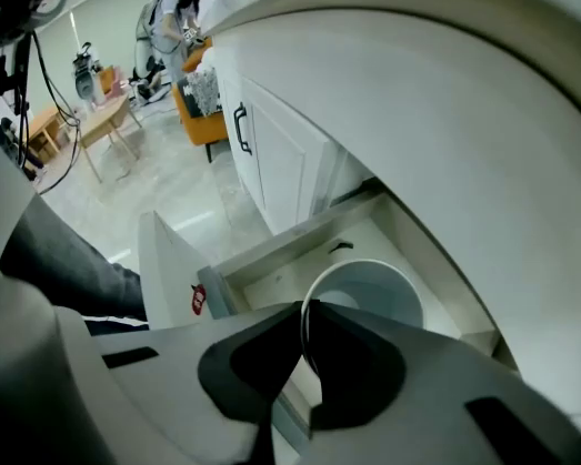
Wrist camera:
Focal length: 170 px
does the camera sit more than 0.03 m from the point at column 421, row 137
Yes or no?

Yes.

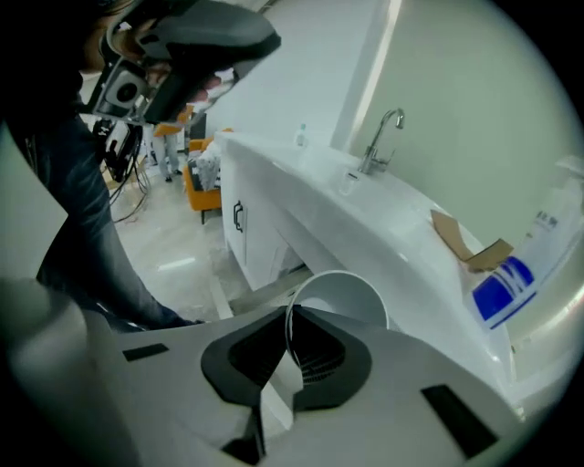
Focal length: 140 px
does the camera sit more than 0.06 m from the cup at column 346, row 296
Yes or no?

Yes.

